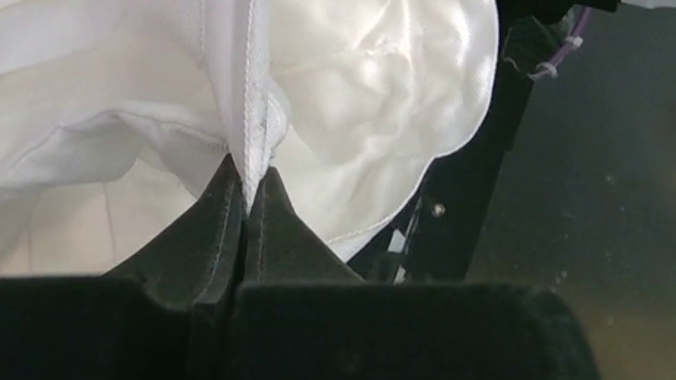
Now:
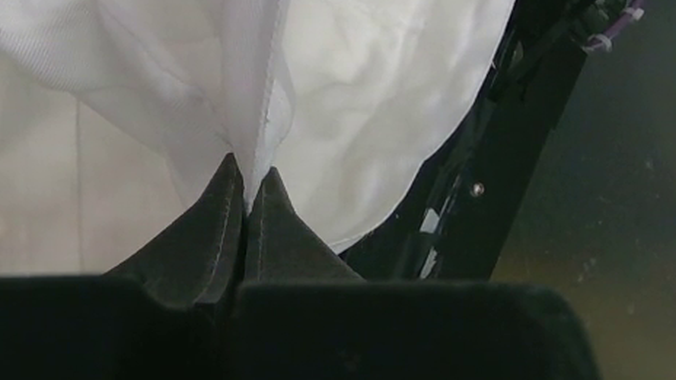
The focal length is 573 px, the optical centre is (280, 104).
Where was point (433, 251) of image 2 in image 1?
[401, 268]
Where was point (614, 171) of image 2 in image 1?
[575, 187]
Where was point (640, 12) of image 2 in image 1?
[579, 40]
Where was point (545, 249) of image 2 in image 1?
[514, 264]
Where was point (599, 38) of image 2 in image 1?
[545, 66]
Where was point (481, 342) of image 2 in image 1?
on the gripper
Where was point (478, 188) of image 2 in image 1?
[439, 209]
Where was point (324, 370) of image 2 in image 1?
on the gripper
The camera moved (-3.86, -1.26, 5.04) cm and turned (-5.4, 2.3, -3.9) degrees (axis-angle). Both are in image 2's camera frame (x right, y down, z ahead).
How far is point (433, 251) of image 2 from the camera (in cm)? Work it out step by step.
In image 1: (401, 268)
Lens distortion: small
With the camera's turn undone = (401, 268) rotated by (5.4, -2.3, 3.9) degrees = (365, 217)
Disparity in x = 365 - 433 = -68 px
Pixels from centre = 365 - 280 = 85 px
Depth = (focal length × move right - pixels from centre × move ahead) / disparity = (573 × (-3.86) - 85 × 5.04) / (-68) = (-2211.78 - 428.4) / (-68) = -2640.18 / (-68) = 38.8 cm
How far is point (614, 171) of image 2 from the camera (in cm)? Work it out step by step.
In image 1: (575, 187)
Lens distortion: small
With the camera's turn undone = (575, 187) rotated by (5.4, -2.3, 3.9) degrees = (539, 150)
Disparity in x = 539 - 614 = -75 px
Pixels from centre = 539 - 280 = 259 px
Depth = (focal length × move right - pixels from centre × move ahead) / disparity = (573 × (-3.86) - 259 × 5.04) / (-75) = (-2211.78 - 1305.36) / (-75) = -3517.14 / (-75) = 46.9 cm
